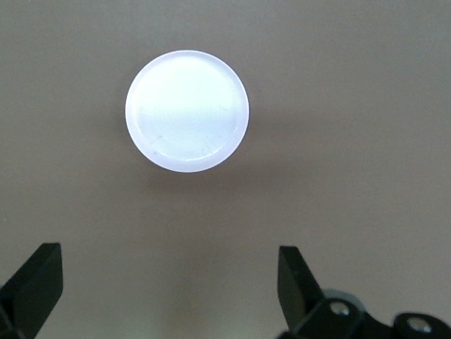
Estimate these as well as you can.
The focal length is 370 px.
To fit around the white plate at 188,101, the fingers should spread 7.2 inches.
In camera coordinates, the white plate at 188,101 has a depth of 21.9 inches.
